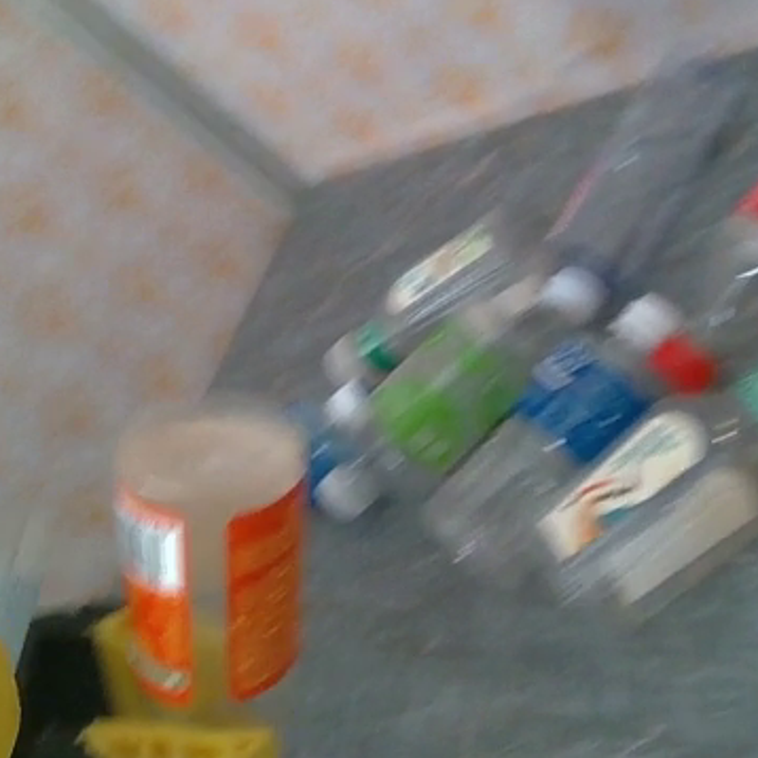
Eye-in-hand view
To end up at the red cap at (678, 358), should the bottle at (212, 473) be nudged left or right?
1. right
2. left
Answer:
1
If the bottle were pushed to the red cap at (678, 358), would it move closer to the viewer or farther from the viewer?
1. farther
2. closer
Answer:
1
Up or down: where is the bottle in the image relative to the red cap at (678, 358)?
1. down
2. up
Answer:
1
